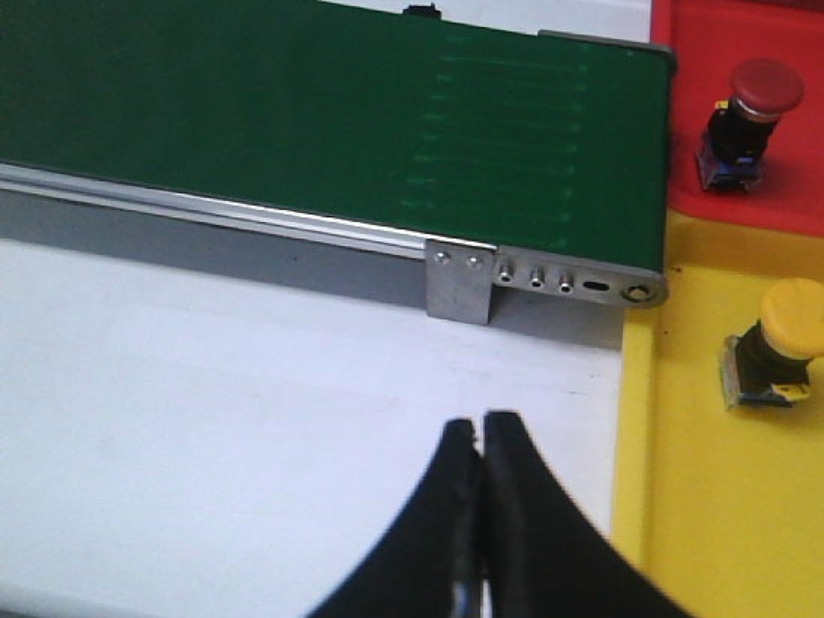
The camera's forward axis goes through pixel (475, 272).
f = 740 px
Roughly where is the metal bracket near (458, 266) relative to the camera, in millimeters? Use x right, y up, z backward for the axes and give x, y, z.
Answer: (-8, 3, -353)
